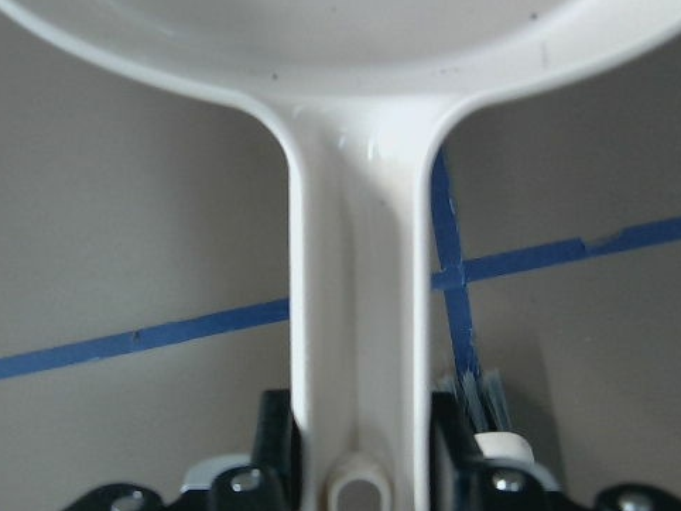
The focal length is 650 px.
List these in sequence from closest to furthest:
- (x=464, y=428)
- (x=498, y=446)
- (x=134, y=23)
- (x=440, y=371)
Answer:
(x=464, y=428) < (x=134, y=23) < (x=498, y=446) < (x=440, y=371)

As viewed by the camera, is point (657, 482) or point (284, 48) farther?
point (657, 482)

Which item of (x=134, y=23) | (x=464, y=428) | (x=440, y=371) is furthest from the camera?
(x=440, y=371)

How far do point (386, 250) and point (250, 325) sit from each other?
0.448ft

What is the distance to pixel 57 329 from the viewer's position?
0.271m

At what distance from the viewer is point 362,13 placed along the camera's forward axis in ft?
0.636

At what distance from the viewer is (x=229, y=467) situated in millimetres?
110

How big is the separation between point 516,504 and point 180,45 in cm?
15.3

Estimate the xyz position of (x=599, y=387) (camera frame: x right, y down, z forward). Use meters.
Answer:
(0.110, 0.057, 0.283)

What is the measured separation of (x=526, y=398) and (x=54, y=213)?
21.2 cm

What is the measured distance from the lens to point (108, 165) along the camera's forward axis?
10.18 inches

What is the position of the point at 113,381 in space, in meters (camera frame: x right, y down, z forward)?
(-0.098, 0.055, 0.276)

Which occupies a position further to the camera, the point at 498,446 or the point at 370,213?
the point at 498,446

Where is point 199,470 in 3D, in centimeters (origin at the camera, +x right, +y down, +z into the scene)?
(-2.5, 3.8, 11.2)

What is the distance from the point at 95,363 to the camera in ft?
0.900

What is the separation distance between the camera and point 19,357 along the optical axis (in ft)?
0.895

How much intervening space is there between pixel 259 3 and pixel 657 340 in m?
0.210

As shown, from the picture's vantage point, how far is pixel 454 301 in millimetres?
273

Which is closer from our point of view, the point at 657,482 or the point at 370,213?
the point at 370,213

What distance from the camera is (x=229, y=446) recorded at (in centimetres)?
28.3

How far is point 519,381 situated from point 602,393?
36 mm

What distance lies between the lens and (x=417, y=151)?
5.97 inches

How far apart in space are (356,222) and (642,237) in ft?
0.553
